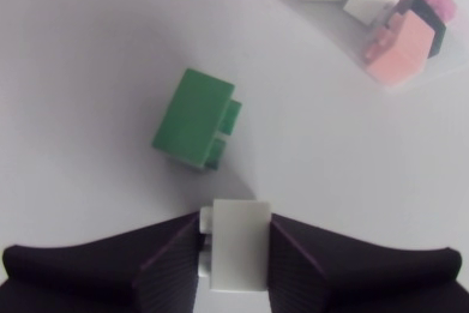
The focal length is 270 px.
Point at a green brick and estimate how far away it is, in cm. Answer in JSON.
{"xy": [197, 120], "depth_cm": 9.1}
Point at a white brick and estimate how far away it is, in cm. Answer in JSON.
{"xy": [239, 242], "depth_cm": 8.8}
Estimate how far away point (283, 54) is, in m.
0.134
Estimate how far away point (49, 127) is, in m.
0.115
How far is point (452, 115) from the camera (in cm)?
14.0
